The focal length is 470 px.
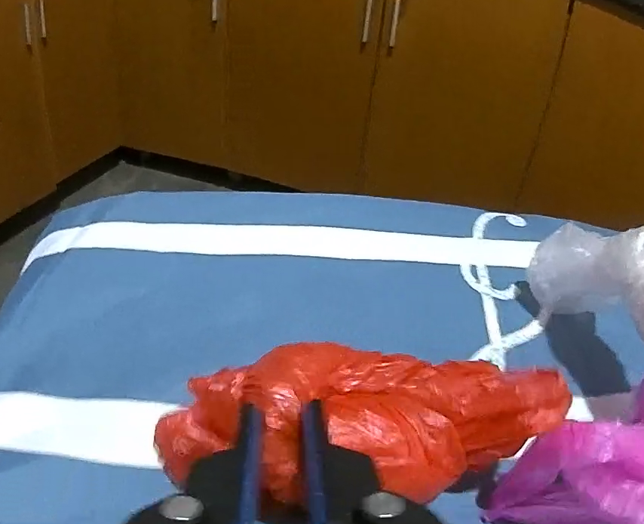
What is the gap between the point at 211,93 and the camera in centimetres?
113.9

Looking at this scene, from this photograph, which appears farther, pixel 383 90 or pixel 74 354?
pixel 383 90

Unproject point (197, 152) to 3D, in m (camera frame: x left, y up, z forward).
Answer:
(0.345, 0.313, 1.261)

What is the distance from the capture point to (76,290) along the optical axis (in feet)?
0.721

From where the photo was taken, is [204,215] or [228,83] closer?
[204,215]

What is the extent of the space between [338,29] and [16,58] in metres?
0.758

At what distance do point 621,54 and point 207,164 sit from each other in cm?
112.3

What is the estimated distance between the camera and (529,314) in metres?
0.251

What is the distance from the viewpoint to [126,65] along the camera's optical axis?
45.79 inches

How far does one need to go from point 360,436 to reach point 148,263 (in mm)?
173

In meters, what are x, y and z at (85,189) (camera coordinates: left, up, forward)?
(0.699, 0.227, 1.253)

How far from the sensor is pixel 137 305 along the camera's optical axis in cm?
21.7

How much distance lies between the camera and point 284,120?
1.113m

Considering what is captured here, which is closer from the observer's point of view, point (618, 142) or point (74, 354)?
point (74, 354)

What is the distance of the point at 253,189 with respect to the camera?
1.292m

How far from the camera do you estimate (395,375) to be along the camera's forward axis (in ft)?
0.441

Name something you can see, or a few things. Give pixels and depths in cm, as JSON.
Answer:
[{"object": "red bag", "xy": [361, 421], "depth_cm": 11.6}]

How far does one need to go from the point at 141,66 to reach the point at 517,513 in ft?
4.354
